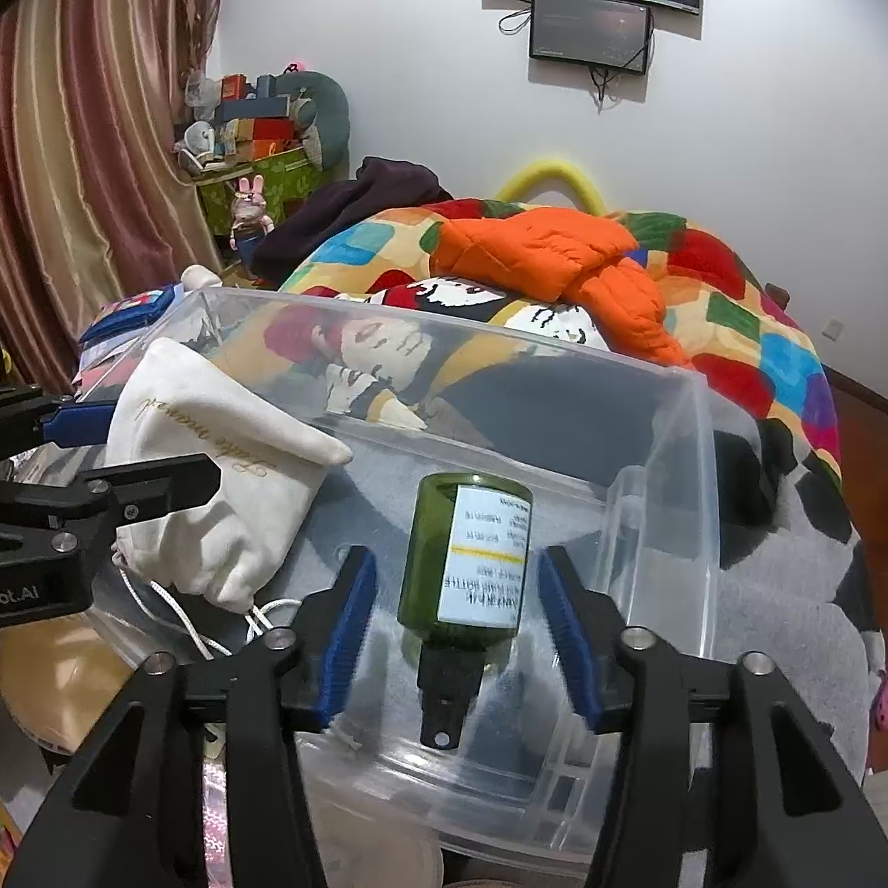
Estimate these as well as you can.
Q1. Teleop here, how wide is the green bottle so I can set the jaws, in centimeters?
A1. 3.8 cm.

